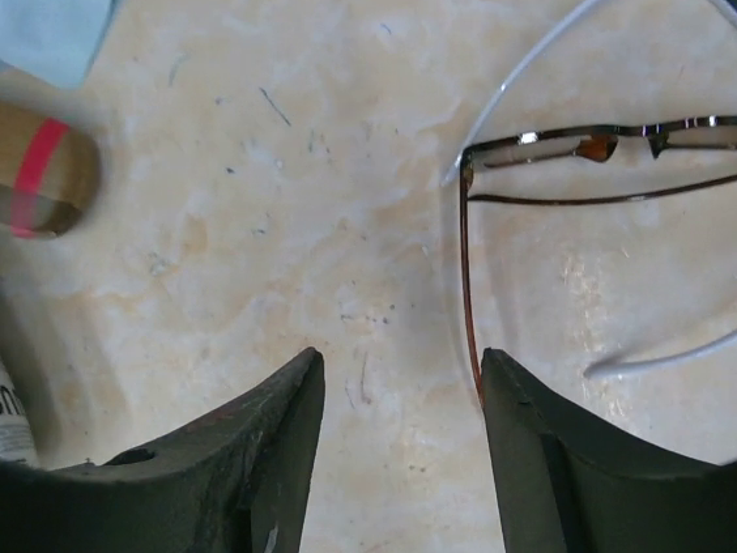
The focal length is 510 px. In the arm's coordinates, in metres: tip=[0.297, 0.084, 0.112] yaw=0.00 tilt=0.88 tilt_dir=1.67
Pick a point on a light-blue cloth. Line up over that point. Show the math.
Light-blue cloth: pixel (56, 12)
Spot straight below the gripper: (433, 328)
Offset right in the picture ≈ -0.190 m
Offset up in the picture ≈ 0.157 m
Picture right, in the arm's axes = (cos(yaw), sin(yaw)) = (cos(0.00), sin(0.00)) = (1.000, 0.000)
Picture up, in the arm's axes = (-sin(yaw), cos(yaw)) = (0.000, 1.000)
Move = offset right × picture right + offset up × picture up = -0.190 × (1.000, 0.000) + 0.157 × (0.000, 1.000) = (-0.190, 0.157) m
Target = tip + move = (0.297, 0.084) + (-0.190, 0.157) = (0.107, 0.241) m
Distance to move = √((-0.190)² + 0.157²) = 0.246 m
Already lined up (within 0.02 m)? 0.246 ≥ 0.02, so no
